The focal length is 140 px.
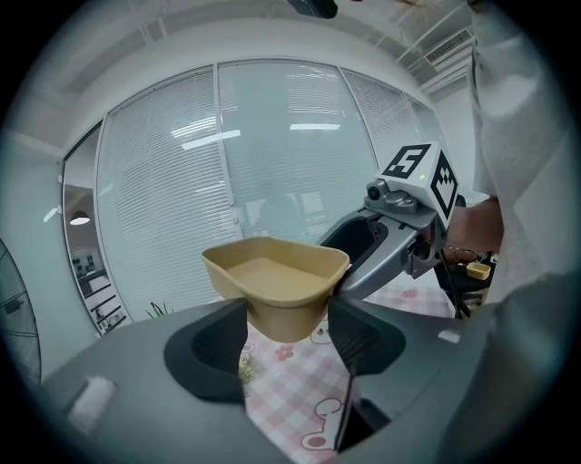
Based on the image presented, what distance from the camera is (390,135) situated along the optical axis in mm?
969

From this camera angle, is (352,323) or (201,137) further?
(201,137)

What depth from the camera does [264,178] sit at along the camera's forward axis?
0.75 m

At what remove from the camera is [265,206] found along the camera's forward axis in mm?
764

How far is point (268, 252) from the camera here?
0.17 metres

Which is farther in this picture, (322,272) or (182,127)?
(182,127)

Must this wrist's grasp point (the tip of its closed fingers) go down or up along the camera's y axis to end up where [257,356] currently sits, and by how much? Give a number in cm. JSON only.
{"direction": "down", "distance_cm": 19.6}

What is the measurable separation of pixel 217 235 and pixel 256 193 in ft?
1.06

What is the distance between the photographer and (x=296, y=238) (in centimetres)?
82.4

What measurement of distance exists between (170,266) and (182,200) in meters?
0.41

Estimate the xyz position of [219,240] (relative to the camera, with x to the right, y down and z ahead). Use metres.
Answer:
(-0.405, 0.048, 0.718)

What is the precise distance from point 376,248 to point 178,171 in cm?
97.5

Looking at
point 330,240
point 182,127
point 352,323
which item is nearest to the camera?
point 352,323

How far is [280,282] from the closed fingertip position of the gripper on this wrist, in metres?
0.03

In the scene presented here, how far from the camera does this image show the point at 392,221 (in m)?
0.13

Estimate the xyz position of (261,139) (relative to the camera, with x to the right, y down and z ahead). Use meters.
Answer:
(-0.175, -0.564, 0.720)

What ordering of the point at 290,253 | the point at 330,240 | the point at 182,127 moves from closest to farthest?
the point at 290,253
the point at 330,240
the point at 182,127

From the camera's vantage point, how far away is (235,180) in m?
0.71

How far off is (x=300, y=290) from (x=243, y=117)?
3.286 ft

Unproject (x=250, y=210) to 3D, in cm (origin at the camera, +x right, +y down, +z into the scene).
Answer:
(-23.0, -12.2, 74.5)

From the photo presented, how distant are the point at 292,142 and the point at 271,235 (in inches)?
23.36

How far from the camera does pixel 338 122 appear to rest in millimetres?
823

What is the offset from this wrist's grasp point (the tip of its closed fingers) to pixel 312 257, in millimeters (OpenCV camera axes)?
(15, -26, 33)

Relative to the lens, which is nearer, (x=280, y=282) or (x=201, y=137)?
(x=280, y=282)

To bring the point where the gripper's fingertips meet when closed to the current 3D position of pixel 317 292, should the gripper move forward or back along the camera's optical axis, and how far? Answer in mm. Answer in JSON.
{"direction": "back", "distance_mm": 29}

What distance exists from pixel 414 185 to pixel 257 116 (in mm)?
970

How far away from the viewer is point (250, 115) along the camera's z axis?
68.5 cm
